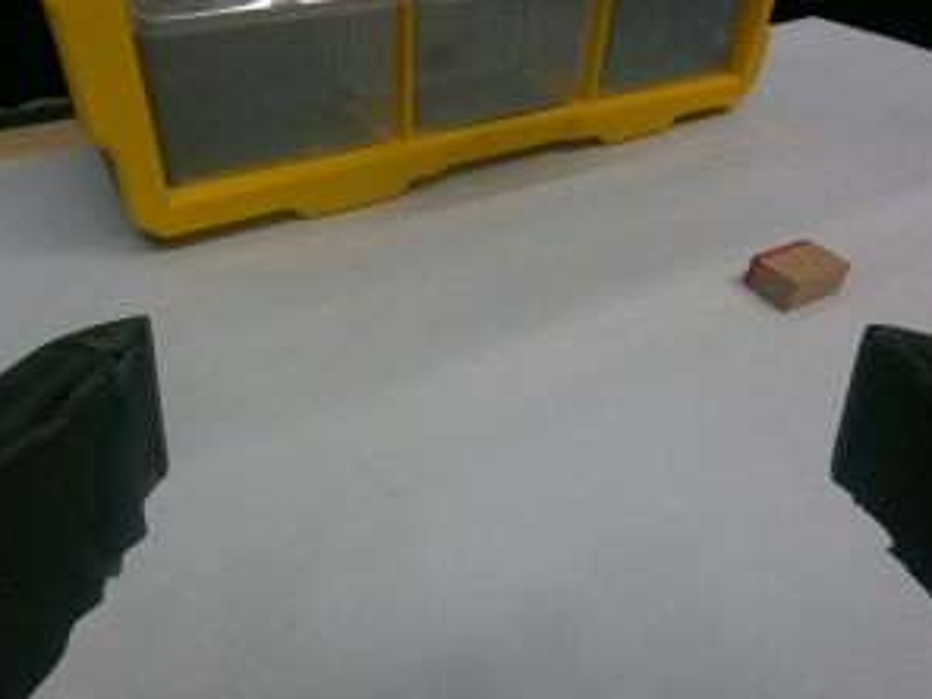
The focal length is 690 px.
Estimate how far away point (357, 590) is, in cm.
18.7
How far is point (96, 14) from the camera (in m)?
0.241
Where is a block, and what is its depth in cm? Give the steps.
Pixel: (801, 275)
Endpoints: (754, 255), (830, 293)
Apparent size = √((830 - 754)² + (293 - 255)²) = 85 px
Actual size ≈ 3.7 cm
Distance from the camera = focal length · actual size / apparent size = 690 · 3.7 / 85 = 30.0 cm
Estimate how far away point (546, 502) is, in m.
0.211
